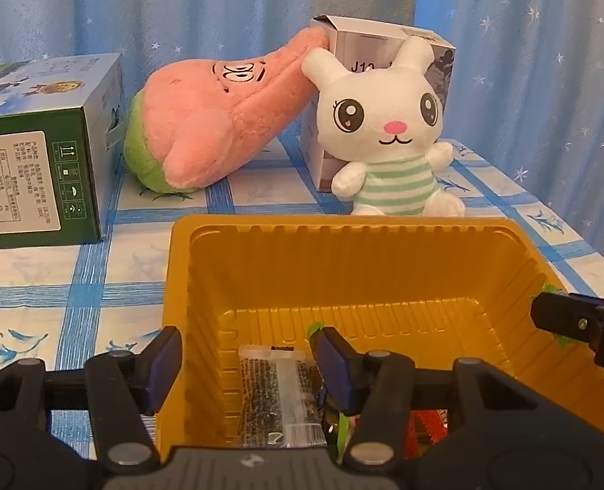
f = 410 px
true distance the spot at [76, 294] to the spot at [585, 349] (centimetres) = 38.1
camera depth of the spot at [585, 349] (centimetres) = 23.0
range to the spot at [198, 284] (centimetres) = 24.7
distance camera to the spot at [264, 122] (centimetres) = 41.4
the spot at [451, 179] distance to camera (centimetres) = 55.0
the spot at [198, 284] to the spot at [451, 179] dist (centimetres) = 42.5
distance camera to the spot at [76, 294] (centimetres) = 28.9
